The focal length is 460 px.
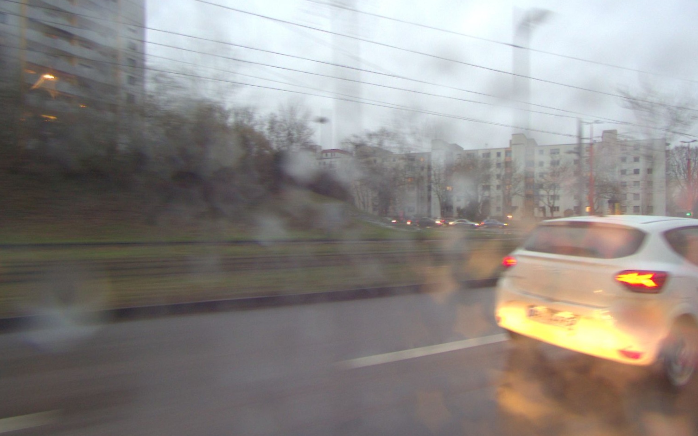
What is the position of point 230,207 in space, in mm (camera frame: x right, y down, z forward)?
(-9137, -759, 35645)

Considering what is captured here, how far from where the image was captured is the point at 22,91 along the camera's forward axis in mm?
27520

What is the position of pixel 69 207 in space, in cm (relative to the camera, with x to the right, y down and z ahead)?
(-1759, -64, 2939)

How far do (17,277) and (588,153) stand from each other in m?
55.4

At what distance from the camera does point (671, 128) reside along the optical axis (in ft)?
48.3

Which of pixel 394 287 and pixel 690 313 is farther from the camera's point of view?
pixel 394 287

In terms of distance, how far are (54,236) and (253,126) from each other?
2573 centimetres

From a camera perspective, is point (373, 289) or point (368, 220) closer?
point (373, 289)

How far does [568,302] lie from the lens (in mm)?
3444

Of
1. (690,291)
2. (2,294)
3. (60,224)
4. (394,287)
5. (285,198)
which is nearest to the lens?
(690,291)

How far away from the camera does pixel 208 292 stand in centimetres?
735

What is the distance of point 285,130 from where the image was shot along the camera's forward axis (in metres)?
45.6

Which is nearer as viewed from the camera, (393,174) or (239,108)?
(239,108)

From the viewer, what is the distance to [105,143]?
37.5 metres

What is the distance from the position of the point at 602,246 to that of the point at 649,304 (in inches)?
22.3

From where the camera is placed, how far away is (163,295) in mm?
7091

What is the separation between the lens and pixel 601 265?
3.53 m

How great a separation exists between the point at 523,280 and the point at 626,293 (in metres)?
0.76

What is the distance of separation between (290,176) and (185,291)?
41.1 meters

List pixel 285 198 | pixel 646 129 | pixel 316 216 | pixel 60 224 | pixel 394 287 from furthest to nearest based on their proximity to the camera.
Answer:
pixel 285 198 → pixel 316 216 → pixel 60 224 → pixel 646 129 → pixel 394 287

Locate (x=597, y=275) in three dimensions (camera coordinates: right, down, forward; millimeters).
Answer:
(1901, 421, 3429)

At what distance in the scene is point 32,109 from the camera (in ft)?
102

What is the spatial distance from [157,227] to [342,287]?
81.4ft
